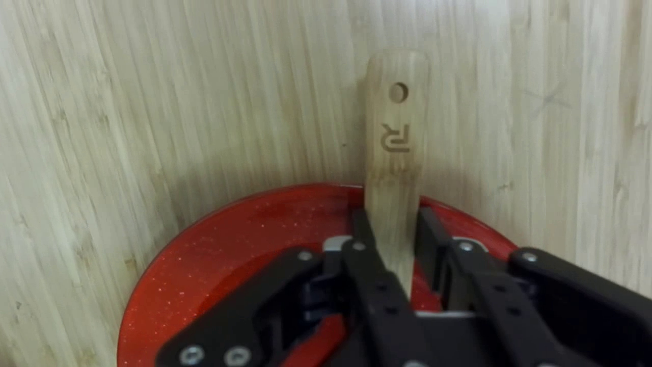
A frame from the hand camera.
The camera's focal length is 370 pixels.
The z-distance from the camera to the wooden spatula at <392, 189> is 16 cm.
The picture puts the spot at pixel <528, 291> at a depth of 12 cm.
Seen from the camera, the spot at pixel <50, 27> lies at a depth of 19 cm.
The estimated depth of the spot at pixel <100, 311> from the camera is 24 cm.
The spot at pixel <563, 96> lies at roughly 17 cm from the camera.
